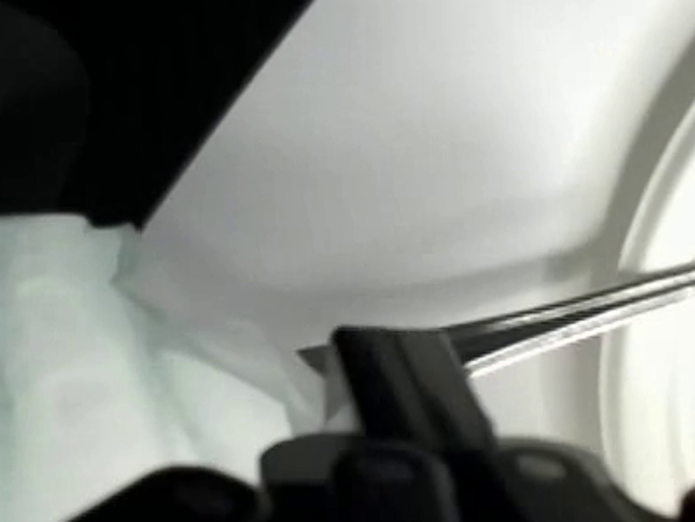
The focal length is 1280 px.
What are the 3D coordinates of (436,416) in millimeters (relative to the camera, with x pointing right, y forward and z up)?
(10, 146, -17)

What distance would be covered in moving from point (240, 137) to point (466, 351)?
6.7 cm

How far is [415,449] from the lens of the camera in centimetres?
13.4

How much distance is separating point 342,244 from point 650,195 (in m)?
0.064

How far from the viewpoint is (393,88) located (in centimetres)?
27.4

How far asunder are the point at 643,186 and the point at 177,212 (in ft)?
0.319

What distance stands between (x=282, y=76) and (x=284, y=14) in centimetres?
1.3

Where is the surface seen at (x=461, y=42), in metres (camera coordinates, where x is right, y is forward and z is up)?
(0.023, 0.271, 0.045)

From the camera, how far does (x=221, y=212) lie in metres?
0.283

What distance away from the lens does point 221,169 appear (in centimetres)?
27.9

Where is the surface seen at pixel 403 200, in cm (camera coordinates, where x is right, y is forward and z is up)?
(1.1, 28.2, 1.3)

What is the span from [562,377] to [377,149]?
66mm

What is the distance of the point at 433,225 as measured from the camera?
0.932 feet

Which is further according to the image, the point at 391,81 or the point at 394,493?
the point at 391,81

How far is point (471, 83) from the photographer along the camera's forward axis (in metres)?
0.274

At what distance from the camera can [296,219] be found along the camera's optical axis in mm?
283

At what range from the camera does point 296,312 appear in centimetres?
29.1

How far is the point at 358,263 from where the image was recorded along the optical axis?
0.941ft
